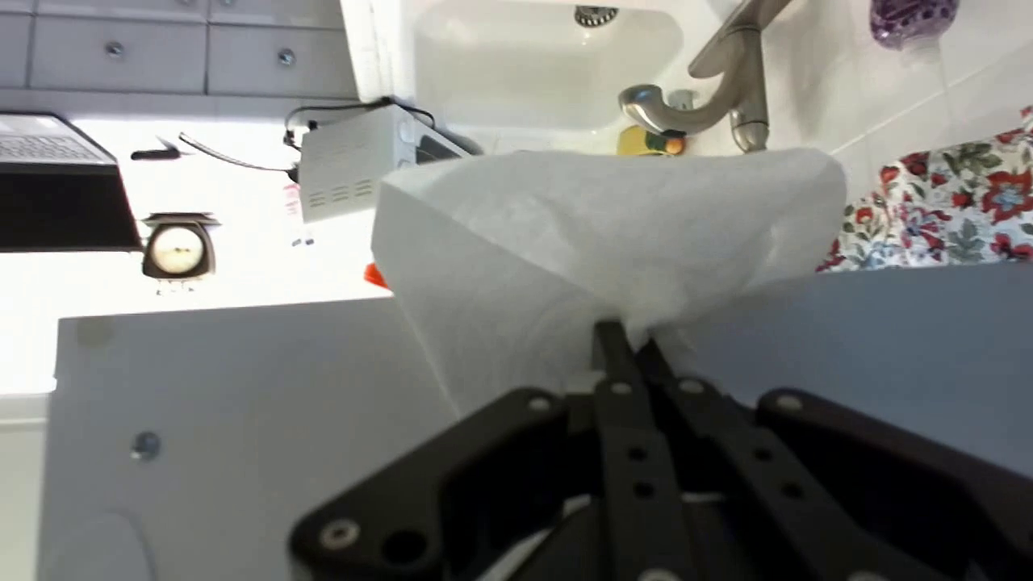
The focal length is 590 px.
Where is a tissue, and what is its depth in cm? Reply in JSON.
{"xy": [596, 243], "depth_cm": 16.8}
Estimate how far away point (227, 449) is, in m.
0.17
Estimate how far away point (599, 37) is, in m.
1.26
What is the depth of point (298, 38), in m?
1.24
